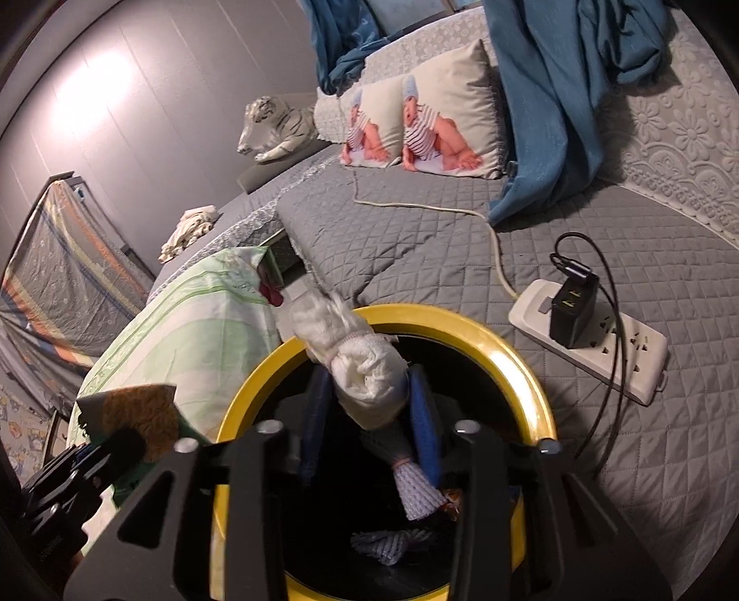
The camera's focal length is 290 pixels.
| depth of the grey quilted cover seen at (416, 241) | 52.8 cm |
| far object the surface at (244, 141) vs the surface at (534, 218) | the surface at (244, 141) |
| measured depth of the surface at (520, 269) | 36.9 cm |
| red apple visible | no |
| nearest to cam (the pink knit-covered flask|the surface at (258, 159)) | not visible |
